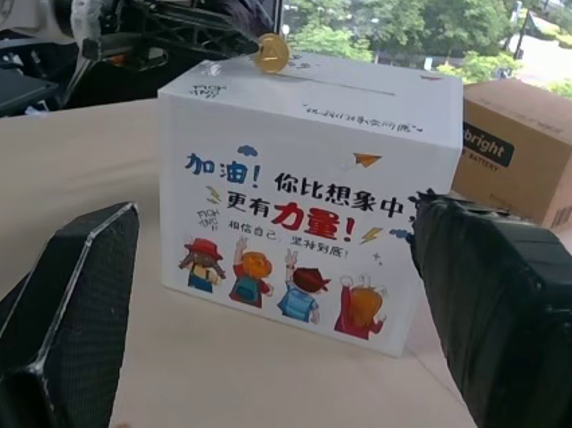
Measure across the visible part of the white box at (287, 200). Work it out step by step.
Real span: about 17.1 cm
Edges: (255, 312), (328, 58)
Span in the image = sqrt((328 - 255)^2 + (312 - 58)^2) = 264 px
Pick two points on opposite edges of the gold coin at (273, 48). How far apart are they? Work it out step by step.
Real span: about 2.3 cm
Edges: (267, 71), (278, 35)
Span in the image = sqrt((278 - 267)^2 + (71 - 35)^2) = 38 px
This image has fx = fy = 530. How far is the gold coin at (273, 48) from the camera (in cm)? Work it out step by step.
Depth = focal length * real span / span in the image = 530 * 2.3 / 38 = 32.1 cm
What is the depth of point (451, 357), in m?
0.085
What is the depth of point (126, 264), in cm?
9.6
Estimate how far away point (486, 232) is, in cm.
7.8
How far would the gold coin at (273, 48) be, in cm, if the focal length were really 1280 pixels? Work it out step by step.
Depth = focal length * real span / span in the image = 1280 * 2.3 / 38 = 77.5 cm
